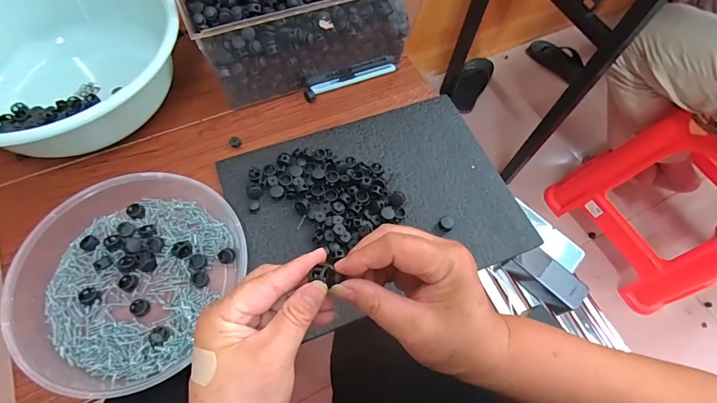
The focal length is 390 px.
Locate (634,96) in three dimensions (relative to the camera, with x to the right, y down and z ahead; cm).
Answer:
(59.8, -22.7, 84.0)

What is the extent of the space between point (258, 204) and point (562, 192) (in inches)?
36.45

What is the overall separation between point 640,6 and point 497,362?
2.469ft

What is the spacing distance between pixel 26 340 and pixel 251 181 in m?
0.267

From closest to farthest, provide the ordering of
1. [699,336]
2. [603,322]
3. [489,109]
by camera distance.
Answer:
[603,322] → [699,336] → [489,109]

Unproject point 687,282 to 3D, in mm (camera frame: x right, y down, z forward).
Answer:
(757, 186, 894)

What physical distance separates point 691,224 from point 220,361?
4.643 ft

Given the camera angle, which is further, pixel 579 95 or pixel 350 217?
pixel 579 95

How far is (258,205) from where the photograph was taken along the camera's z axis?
18.47 inches

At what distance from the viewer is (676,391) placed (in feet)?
0.853

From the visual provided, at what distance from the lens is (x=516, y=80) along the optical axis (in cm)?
140.3

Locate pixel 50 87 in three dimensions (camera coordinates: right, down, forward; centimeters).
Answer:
(-44.4, -16.4, 56.0)

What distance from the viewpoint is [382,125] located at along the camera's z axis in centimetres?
54.3

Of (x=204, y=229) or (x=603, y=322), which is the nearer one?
(x=204, y=229)

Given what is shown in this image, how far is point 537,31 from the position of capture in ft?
4.573

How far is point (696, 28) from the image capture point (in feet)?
2.350

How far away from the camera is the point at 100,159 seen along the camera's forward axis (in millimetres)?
513

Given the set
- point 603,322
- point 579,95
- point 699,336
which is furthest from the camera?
point 699,336

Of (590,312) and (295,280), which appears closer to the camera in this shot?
(295,280)

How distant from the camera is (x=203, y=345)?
0.752 feet

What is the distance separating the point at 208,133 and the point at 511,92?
1.168 metres

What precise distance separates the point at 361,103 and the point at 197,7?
0.263m

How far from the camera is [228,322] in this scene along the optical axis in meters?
0.234
